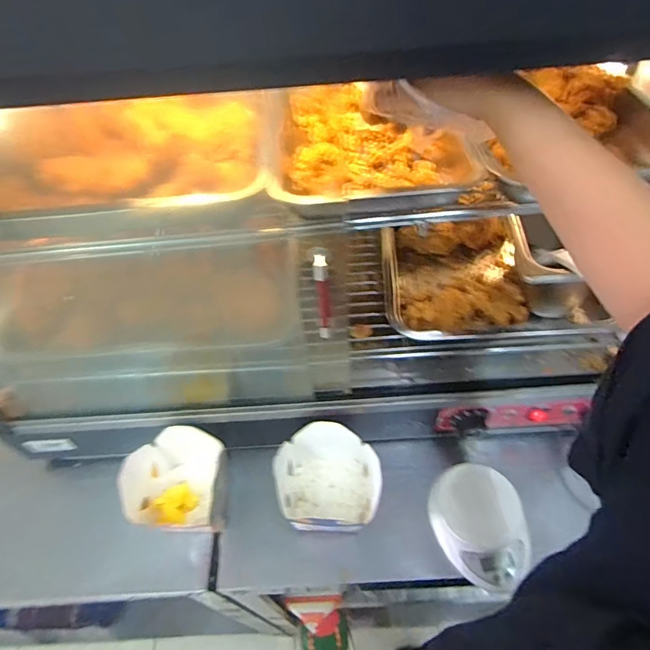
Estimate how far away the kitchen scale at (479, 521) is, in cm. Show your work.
Opposite edges: (456, 464), (509, 595)
Actual span ≈ 18.5 cm
Span in the image = √((509 − 456)² + (595 − 464)²) = 141 px
Focal length ≈ 430 px
Distance = focal length × actual span ÷ span in the image = 430 × 18.5 ÷ 141 = 56.4 cm
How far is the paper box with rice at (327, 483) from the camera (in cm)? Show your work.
Opposite edges: (273, 476), (382, 477)
Actual span ≈ 14.8 cm
Span in the image = √((382 − 273)² + (477 − 476)²) = 109 px
Distance = focal length × actual span ÷ span in the image = 430 × 14.8 ÷ 109 = 58.4 cm
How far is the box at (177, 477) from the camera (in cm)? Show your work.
Opposite edges: (116, 477), (224, 477)
Actual span ≈ 14.8 cm
Span in the image = 224 − 116 = 108 px
Distance = focal length × actual span ÷ span in the image = 430 × 14.8 ÷ 108 = 58.9 cm
